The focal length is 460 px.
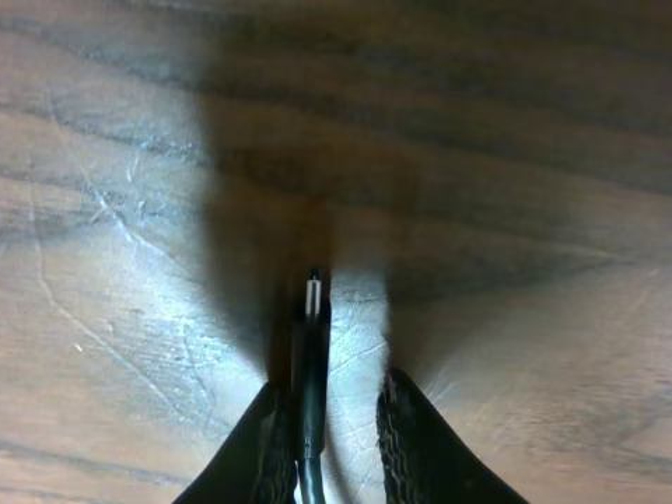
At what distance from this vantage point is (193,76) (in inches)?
2.58

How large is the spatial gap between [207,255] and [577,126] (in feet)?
0.21

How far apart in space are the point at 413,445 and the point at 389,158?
44mm

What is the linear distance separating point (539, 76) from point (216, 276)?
2.43 inches

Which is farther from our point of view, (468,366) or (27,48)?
(468,366)

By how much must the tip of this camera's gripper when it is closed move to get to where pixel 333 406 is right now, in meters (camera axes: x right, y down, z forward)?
(0.003, -0.001, 0.004)

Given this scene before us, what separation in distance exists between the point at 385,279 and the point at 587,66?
45mm

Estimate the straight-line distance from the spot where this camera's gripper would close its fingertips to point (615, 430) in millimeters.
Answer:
66

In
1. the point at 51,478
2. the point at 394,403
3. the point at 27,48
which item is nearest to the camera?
the point at 27,48

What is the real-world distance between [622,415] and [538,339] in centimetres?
3.1

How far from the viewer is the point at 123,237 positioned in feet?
0.26

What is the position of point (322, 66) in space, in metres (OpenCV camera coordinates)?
(-0.002, -0.027, 0.065)

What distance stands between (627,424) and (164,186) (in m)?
0.11

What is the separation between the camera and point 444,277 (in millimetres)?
83

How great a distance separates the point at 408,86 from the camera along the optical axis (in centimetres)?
6.7

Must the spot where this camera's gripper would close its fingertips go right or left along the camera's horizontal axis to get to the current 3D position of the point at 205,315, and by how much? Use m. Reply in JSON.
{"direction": "left", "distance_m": 0.022}

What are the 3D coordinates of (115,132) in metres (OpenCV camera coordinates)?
(-0.034, -0.019, 0.069)

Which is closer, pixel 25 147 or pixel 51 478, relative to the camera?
pixel 25 147

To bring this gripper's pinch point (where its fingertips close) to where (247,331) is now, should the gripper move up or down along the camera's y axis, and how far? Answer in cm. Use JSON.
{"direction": "up", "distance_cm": 1.9}

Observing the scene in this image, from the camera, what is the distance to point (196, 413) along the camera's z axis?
0.328 ft

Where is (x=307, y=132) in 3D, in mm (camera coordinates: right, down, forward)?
(-4, -18, 70)

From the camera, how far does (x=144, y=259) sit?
0.265ft

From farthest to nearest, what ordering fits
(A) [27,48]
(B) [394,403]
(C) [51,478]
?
(C) [51,478] > (B) [394,403] > (A) [27,48]

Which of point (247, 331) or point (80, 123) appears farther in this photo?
point (247, 331)

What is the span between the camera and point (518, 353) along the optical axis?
9.2 centimetres

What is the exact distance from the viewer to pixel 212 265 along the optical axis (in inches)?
3.20

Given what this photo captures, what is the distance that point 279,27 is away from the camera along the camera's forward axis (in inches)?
2.46
